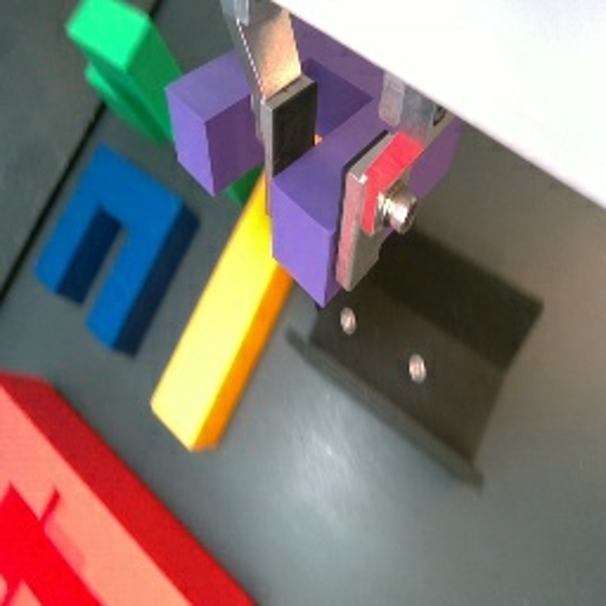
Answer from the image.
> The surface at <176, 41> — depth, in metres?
0.361 metres
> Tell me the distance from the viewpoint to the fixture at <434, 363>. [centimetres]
24.0 centimetres
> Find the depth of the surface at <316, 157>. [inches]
6.0 inches
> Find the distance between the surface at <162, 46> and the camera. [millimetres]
245 millimetres
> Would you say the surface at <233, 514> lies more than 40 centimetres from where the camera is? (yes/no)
No
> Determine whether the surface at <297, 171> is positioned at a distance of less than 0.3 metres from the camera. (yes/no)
Yes
